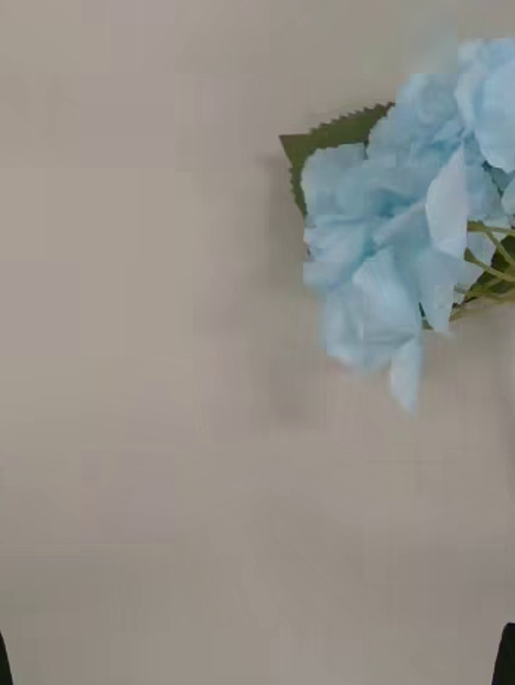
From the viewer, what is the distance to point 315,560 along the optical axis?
28.4 centimetres

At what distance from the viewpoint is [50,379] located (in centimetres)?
27.4

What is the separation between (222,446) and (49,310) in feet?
0.34

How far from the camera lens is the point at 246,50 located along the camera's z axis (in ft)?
0.80

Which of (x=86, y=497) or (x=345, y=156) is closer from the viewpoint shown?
(x=345, y=156)

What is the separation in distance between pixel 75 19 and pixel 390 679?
348mm

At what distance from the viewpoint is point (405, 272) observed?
0.617 ft

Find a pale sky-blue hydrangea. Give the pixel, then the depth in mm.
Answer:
(436, 224), 177 mm

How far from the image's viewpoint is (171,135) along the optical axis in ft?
0.82

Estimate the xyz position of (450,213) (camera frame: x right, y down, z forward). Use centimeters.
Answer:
(5.8, -3.8, 17.5)

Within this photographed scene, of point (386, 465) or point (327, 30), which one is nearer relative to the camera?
point (327, 30)

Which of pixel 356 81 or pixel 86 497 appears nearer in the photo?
pixel 356 81

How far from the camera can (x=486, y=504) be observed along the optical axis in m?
0.28

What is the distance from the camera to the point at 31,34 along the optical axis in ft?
0.81

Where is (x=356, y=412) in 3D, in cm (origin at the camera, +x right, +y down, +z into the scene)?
(4.6, 3.3, 26.9)

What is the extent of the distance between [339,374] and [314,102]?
0.12 meters

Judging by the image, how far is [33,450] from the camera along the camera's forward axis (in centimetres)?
28.0

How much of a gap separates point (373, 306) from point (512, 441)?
0.408ft
